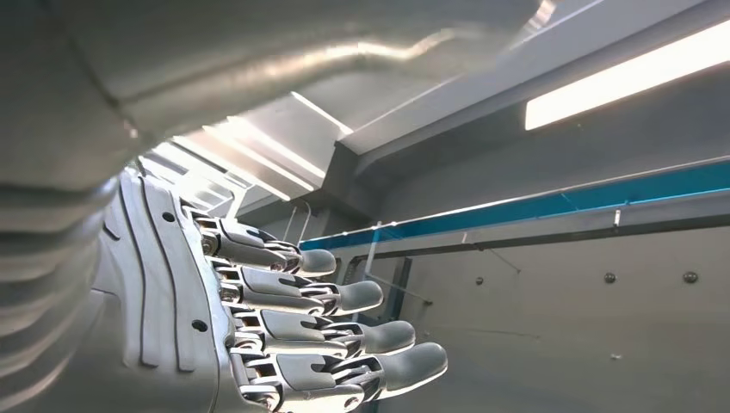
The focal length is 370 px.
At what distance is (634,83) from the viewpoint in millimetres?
1621

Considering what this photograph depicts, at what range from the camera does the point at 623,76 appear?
165.2 cm
